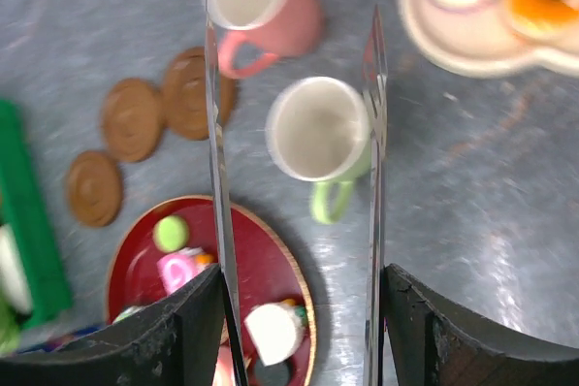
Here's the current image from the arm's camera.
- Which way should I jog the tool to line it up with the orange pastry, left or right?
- Right.
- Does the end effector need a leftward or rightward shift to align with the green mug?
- Right.
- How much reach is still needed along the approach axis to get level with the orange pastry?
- 0.232 m.
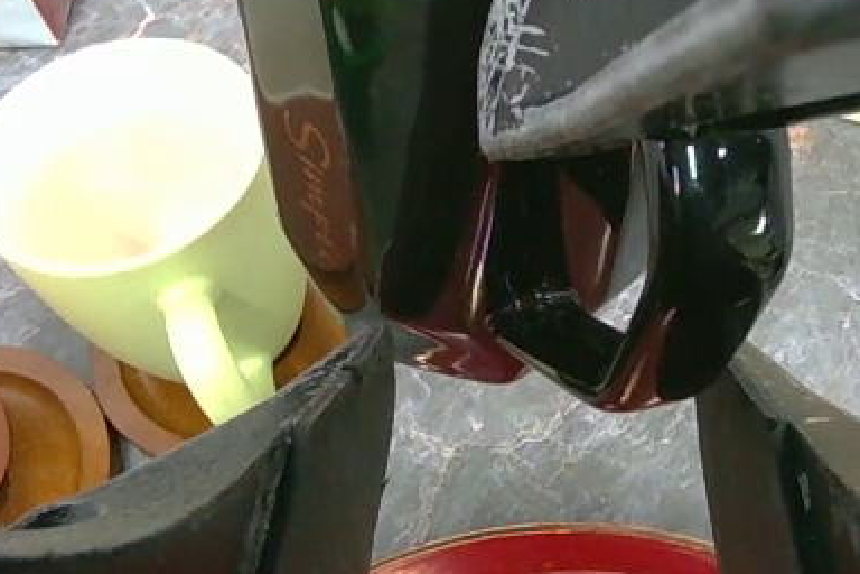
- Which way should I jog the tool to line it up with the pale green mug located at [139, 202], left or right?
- Left.
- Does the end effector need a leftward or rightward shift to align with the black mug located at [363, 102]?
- Left.
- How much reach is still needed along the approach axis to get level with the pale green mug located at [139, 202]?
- 0.114 m.
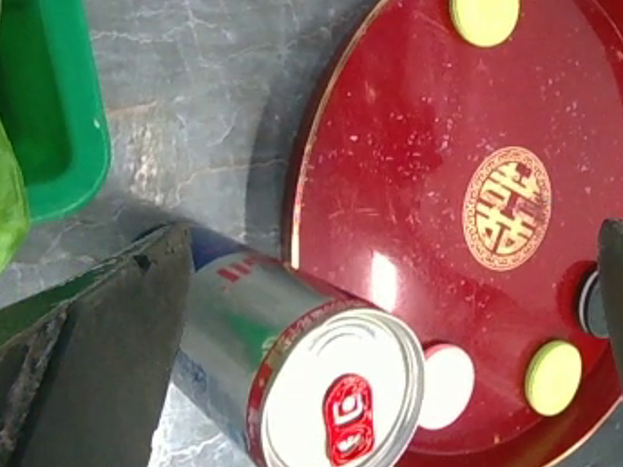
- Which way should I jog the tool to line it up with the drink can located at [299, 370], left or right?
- Left.
